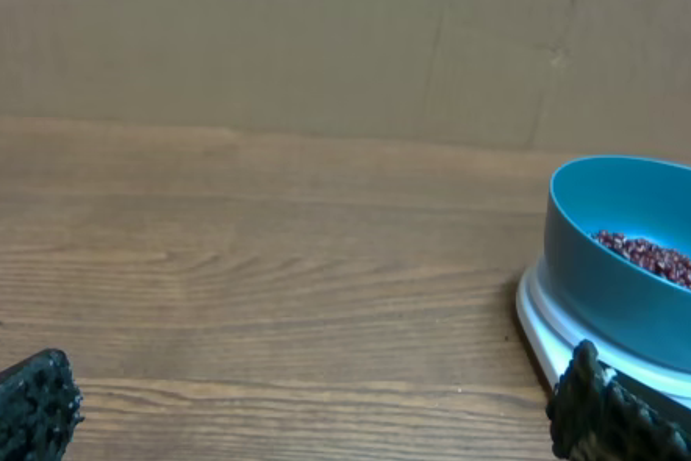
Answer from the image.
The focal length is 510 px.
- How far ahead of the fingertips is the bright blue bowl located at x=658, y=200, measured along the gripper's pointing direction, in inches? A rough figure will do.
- roughly 10 inches
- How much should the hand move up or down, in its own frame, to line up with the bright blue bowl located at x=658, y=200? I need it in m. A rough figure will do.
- down 0.09 meters
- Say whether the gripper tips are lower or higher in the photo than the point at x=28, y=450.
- higher
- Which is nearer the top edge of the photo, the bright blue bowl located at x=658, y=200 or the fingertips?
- the bright blue bowl located at x=658, y=200
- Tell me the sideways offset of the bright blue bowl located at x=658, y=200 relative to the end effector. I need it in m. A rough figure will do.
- right 0.25 meters
